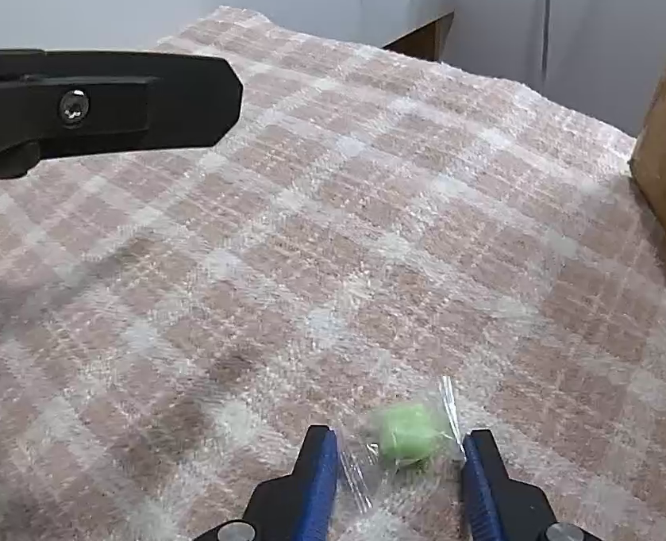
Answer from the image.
Operator: Could you estimate how far point x=229, y=116 is from the camera? Give it in cm. Roughly is fine.
Robot: 10 cm
Operator: Checking: how far is the pink checked cloth at pixel x=231, y=261 from my camera right now? Give it in cm. Roughly is fine.
Robot: 17 cm
Operator: Of the two, the small green candy at pixel x=403, y=441 and point x=456, y=310, which one is farther back?
Robot: Point x=456, y=310
